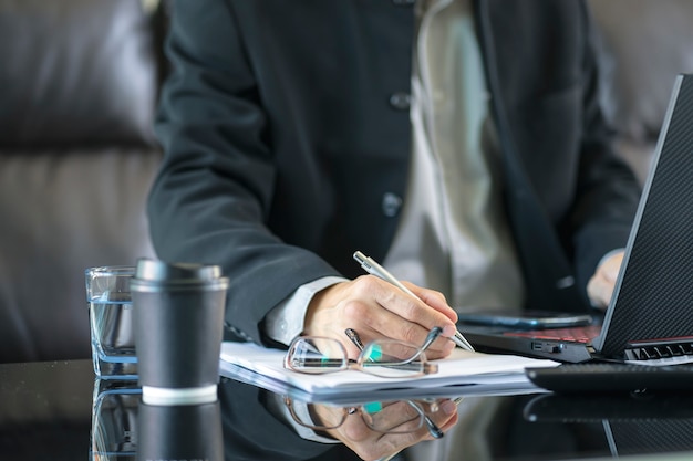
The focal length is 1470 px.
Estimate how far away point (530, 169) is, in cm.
193.2
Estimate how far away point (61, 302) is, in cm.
197.3
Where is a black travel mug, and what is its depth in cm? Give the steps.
Position in the image: (178, 331)
Opposite edges: (176, 263), (179, 404)
Span in the image = √((179 - 176)² + (404 - 263)²) = 141 px
Physical span ≈ 10.2 cm
Depth = focal length × physical span / span in the image = 1470 × 10.2 / 141 = 106.3 cm
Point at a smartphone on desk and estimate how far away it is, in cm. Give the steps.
Position in the image: (526, 318)
Opposite edges: (457, 317), (591, 321)
Span in the image = √((591 - 457)² + (321 - 317)²) = 134 px
Physical span ≈ 13.5 cm
Depth = focal length × physical span / span in the image = 1470 × 13.5 / 134 = 148.1 cm
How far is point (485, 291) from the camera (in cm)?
191.9
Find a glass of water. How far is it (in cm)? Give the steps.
Position in the image: (112, 322)
Opposite edges: (106, 266), (116, 378)
Span in the image = √((116 - 106)² + (378 - 266)²) = 112 px
Physical span ≈ 9.6 cm
Depth = focal length × physical span / span in the image = 1470 × 9.6 / 112 = 126.0 cm
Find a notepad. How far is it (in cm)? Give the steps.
Position in the image: (375, 388)
Opposite edges: (223, 375), (555, 365)
Span in the image = √((555 - 223)² + (375 - 365)²) = 332 px
Physical span ≈ 27.1 cm
Depth = focal length × physical span / span in the image = 1470 × 27.1 / 332 = 120.0 cm
